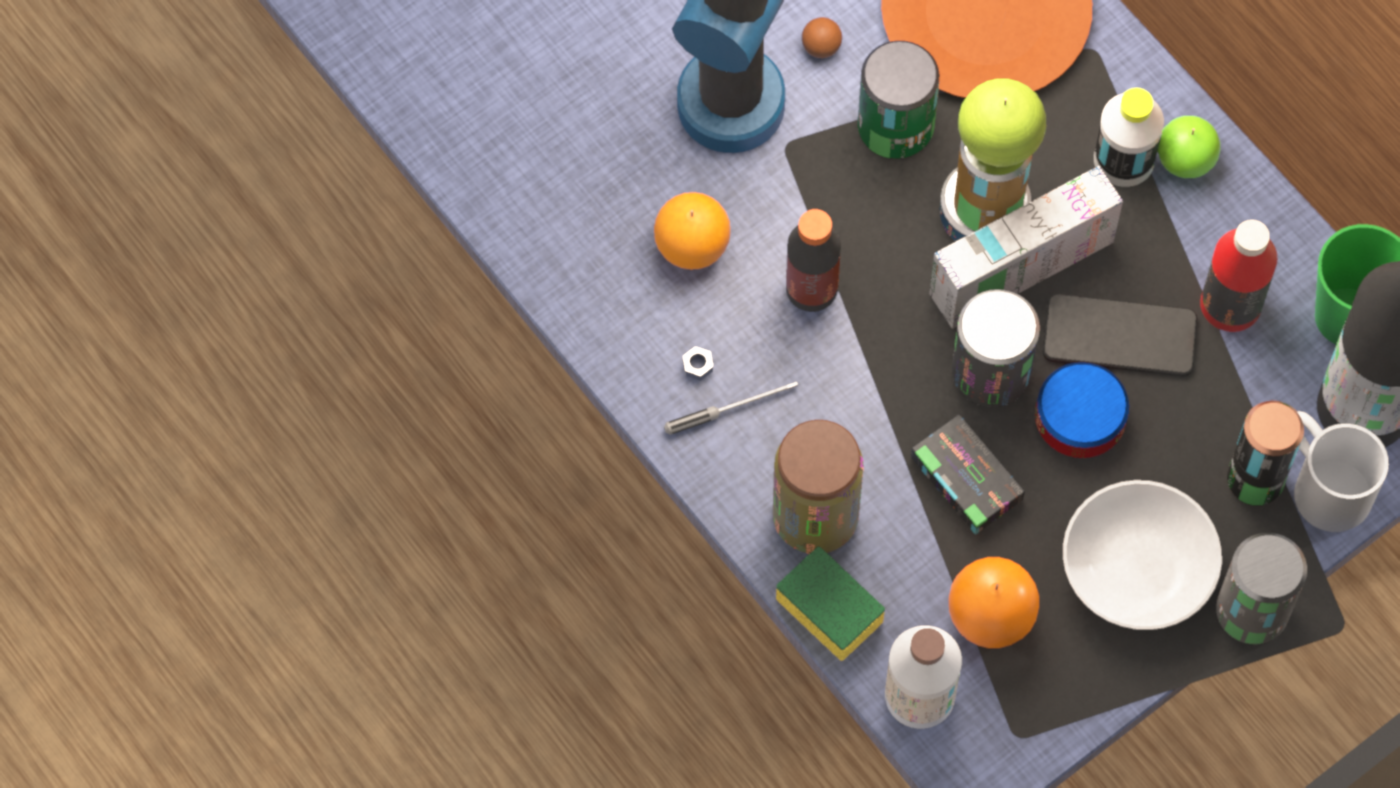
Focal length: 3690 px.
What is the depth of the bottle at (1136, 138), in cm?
344.4
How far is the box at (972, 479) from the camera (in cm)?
344.9
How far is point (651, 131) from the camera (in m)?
3.553
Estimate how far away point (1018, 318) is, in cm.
335.5
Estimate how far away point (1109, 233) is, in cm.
347.6
